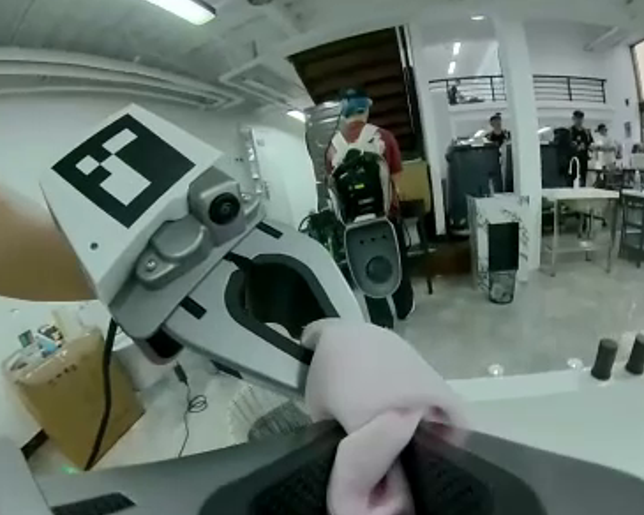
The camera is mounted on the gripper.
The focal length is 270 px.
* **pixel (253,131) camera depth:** 162.8 inches.
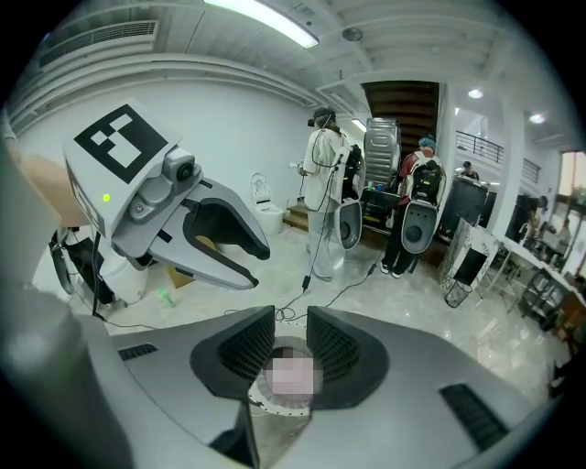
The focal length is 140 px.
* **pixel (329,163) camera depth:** 40.3 inches.
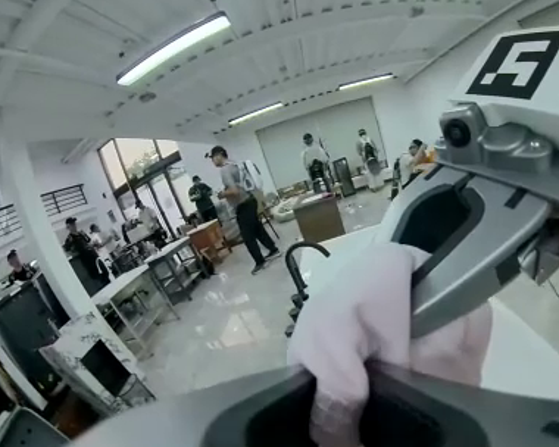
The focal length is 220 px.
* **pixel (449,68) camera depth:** 125.5 inches.
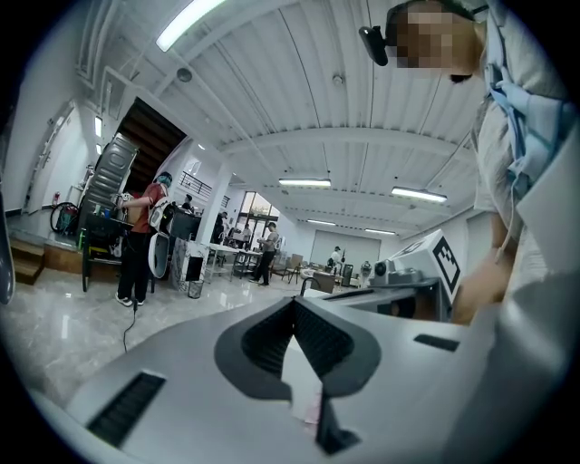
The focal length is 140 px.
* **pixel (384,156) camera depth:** 71.4 inches.
